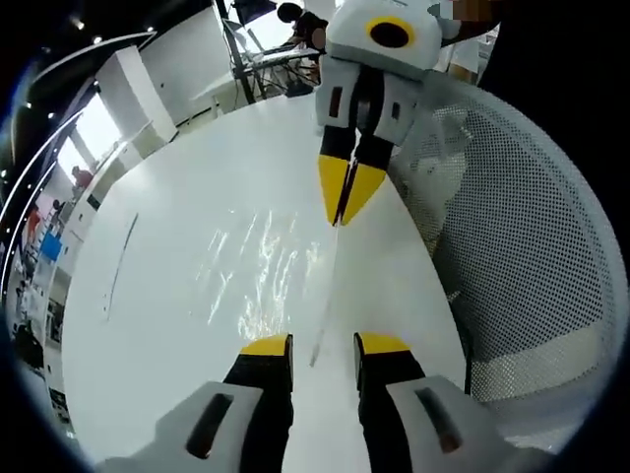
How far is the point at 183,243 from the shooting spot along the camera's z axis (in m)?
0.295

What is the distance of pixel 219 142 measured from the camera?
1.618 ft

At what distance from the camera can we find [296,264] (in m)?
0.237

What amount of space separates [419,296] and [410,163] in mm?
184

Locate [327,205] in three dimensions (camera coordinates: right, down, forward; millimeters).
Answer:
(5, -22, 151)

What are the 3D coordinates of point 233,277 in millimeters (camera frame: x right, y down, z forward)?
(-108, 52, 242)

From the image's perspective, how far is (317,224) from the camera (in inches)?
10.40

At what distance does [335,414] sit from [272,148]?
0.445m

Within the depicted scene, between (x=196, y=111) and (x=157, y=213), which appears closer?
(x=157, y=213)

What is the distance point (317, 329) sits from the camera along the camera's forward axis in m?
0.191

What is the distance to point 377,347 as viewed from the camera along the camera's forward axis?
0.294 feet

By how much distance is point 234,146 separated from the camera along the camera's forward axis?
1.467ft

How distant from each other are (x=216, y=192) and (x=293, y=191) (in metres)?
0.163

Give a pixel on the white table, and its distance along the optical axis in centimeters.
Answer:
(149, 296), 24.9 centimeters

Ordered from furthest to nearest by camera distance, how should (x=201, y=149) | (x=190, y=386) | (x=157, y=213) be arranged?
1. (x=201, y=149)
2. (x=157, y=213)
3. (x=190, y=386)

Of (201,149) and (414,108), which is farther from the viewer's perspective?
(201,149)

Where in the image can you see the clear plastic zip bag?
[259,271]

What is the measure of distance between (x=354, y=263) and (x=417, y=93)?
0.178m

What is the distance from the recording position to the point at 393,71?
0.355 ft
